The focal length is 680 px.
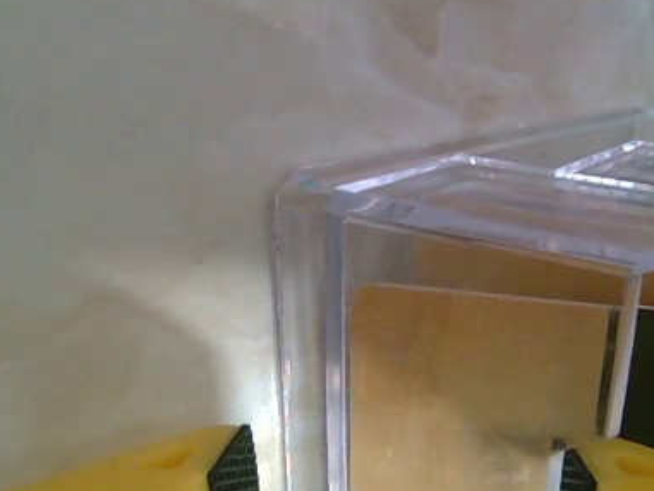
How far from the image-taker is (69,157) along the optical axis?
79 millimetres

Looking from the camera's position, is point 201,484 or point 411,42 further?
point 411,42

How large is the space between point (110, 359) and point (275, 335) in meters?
0.02

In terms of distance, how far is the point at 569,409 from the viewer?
0.289ft

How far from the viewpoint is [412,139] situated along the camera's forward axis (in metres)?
0.11

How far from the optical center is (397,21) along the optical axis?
0.10 m

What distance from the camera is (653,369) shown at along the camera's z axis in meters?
0.09

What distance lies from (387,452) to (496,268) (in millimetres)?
34

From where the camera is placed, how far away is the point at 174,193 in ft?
0.29

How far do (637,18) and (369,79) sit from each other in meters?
0.07

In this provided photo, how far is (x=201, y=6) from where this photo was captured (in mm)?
82

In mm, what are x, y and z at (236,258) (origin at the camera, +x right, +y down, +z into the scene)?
(-12, 2, 96)

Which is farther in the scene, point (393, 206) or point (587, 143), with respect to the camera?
point (587, 143)

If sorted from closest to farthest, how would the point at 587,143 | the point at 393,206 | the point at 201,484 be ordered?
the point at 201,484 < the point at 393,206 < the point at 587,143

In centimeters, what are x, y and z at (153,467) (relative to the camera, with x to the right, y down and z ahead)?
(-2.0, 2.6, 8.1)

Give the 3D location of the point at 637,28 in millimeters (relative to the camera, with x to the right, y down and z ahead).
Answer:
(66, -46, 135)

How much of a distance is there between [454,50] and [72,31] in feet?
0.19

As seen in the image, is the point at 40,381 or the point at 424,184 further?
the point at 424,184

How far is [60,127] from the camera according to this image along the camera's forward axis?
78 mm

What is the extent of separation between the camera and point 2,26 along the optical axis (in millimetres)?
71

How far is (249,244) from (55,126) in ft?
0.10

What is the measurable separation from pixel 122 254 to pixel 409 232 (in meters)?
0.04

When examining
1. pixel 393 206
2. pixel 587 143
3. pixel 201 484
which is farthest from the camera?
pixel 587 143
